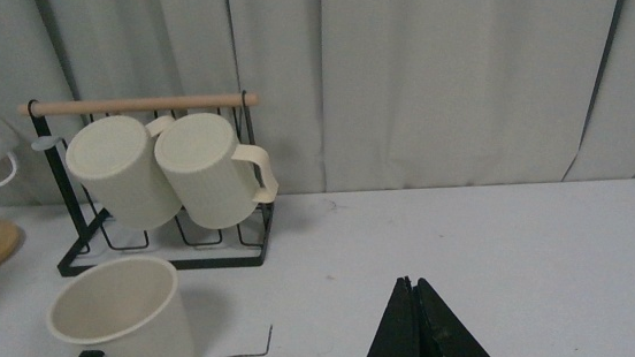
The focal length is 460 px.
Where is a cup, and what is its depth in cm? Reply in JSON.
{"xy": [121, 316], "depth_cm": 40.5}
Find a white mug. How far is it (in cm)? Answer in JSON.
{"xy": [111, 160], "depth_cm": 41.4}
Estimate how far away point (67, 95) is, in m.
0.541
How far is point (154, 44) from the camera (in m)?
0.510
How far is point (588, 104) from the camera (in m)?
0.570
